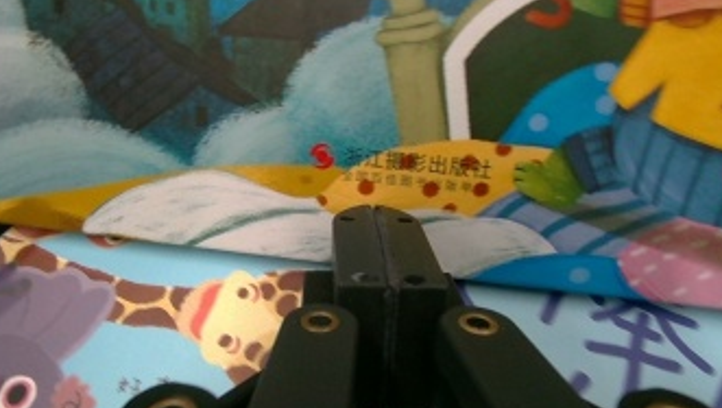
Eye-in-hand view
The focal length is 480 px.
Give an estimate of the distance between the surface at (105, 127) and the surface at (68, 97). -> Roughly 1.3 centimetres.
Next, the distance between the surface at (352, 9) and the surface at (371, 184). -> Roughly 4.2 centimetres.
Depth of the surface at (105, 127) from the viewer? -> Roughly 12.3 centimetres.
